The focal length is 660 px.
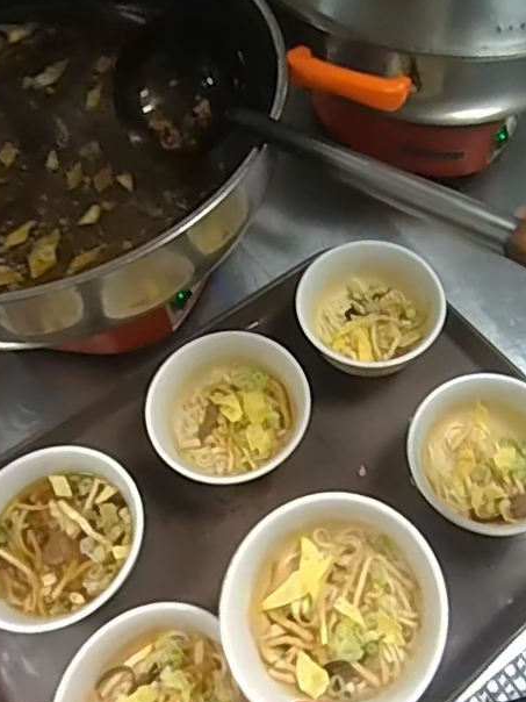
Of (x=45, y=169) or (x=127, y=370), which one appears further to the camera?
(x=127, y=370)

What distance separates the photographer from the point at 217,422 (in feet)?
1.88

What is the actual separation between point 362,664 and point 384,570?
5.7 centimetres

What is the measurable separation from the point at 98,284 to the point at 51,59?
0.868 ft

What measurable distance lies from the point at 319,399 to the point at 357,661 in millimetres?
254

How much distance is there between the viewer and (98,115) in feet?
2.02

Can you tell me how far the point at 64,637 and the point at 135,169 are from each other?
0.38 metres

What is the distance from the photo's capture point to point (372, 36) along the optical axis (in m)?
0.61

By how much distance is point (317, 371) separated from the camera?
618mm

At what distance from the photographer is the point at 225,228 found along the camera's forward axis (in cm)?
56.7

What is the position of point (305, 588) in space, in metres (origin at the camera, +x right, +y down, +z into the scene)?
(0.029, 0.151, 0.428)

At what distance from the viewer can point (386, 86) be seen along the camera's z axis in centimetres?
50.6

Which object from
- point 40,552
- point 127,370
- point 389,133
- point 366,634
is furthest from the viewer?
point 127,370

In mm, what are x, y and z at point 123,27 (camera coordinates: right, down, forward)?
(-132, -315, 662)

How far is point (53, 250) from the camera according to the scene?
54.3cm

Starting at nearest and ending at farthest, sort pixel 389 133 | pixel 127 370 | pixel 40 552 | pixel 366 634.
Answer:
pixel 366 634, pixel 40 552, pixel 389 133, pixel 127 370

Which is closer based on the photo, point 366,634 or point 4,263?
point 366,634

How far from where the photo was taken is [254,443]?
1.836 ft

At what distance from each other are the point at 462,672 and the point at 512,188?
1.834ft

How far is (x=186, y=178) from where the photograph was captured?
1.847ft

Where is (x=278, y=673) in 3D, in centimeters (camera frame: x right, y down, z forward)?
(1.1, 19.3, 40.5)

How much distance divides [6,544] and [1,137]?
1.113 feet

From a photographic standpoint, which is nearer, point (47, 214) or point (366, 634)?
point (366, 634)
